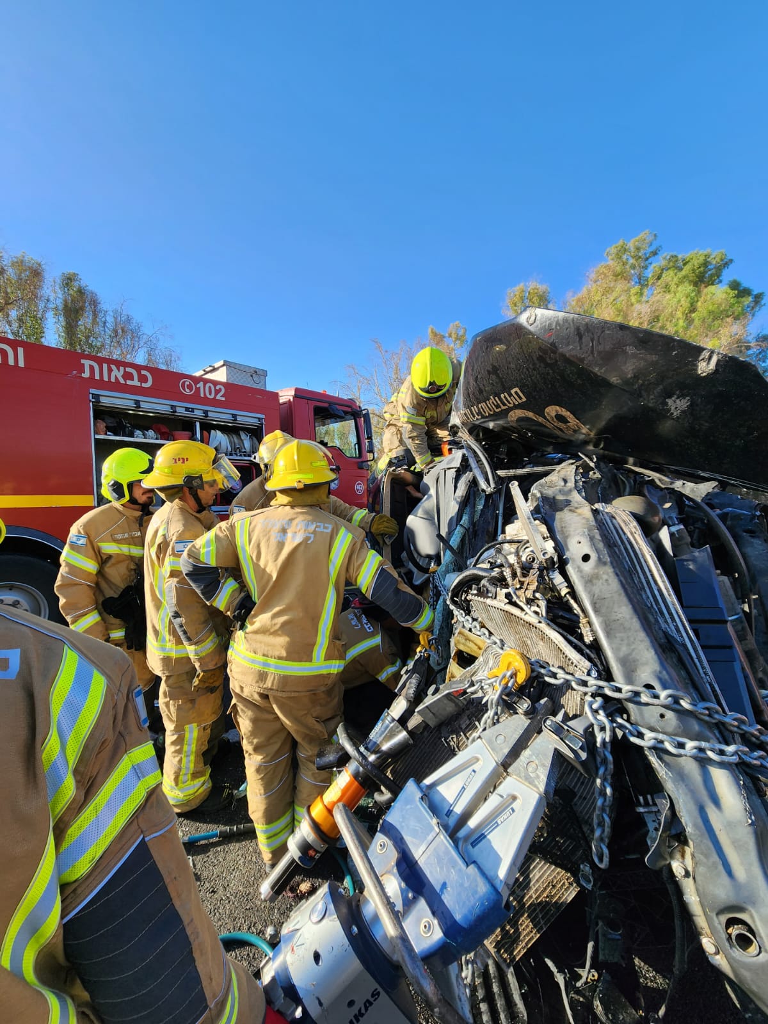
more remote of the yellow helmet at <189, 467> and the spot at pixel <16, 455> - the spot at pixel <16, 455>
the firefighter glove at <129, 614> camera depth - 2.43 meters
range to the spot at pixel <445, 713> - 1.30 meters
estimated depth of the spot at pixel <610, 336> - 1.35 meters
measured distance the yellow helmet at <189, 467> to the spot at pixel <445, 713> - 1.58 meters
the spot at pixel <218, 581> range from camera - 1.88 meters
